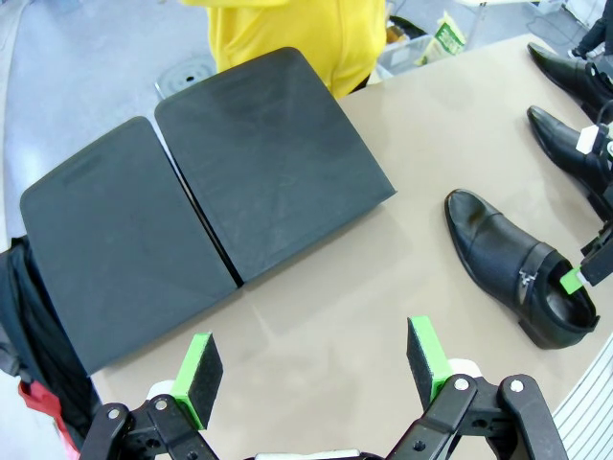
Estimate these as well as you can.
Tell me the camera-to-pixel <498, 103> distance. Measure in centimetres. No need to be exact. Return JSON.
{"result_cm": 57}

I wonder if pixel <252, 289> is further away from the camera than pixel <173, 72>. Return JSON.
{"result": false}

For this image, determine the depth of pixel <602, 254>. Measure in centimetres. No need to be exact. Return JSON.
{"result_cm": 27}

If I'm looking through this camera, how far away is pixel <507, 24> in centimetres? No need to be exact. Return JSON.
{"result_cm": 203}

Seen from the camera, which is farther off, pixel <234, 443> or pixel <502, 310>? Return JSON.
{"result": "pixel <502, 310>"}

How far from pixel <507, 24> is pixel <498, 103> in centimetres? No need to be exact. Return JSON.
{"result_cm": 234}

